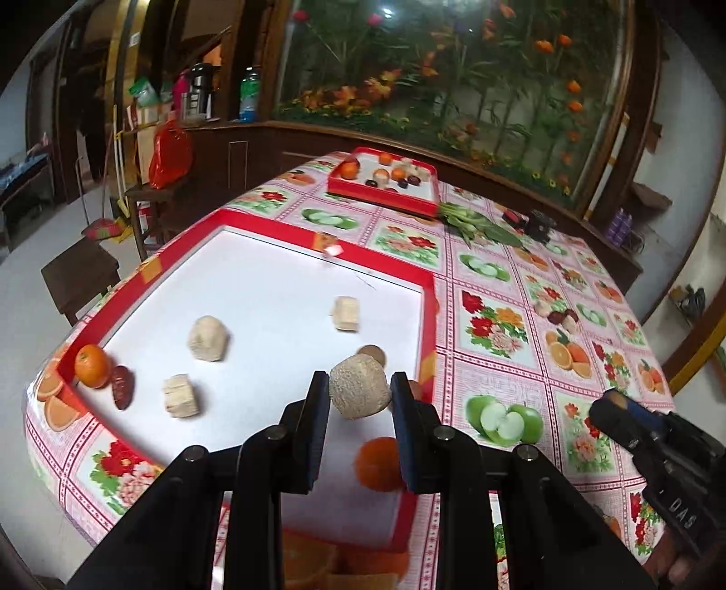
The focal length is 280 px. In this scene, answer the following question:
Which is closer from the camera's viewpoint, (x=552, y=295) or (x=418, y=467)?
(x=418, y=467)

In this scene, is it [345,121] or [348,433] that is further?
[345,121]

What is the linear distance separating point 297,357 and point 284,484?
4.72 inches

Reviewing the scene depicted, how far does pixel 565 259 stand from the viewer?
0.453m

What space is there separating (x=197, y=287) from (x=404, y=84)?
1.146 m

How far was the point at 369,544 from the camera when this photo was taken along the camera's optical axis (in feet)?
0.341

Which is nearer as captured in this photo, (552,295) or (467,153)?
(552,295)

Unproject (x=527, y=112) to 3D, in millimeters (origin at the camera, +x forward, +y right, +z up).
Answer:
(841, 736, 855)

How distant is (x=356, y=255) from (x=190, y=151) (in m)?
1.186

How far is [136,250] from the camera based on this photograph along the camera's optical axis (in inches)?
46.31

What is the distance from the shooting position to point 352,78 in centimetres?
87.3

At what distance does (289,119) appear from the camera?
3.326 ft

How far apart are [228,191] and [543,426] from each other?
1.239m

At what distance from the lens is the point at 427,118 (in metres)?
0.966

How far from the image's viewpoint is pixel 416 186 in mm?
494

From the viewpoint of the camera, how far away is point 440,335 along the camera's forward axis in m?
0.231

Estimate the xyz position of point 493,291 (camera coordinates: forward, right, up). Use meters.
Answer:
(0.298, 0.156, 0.019)
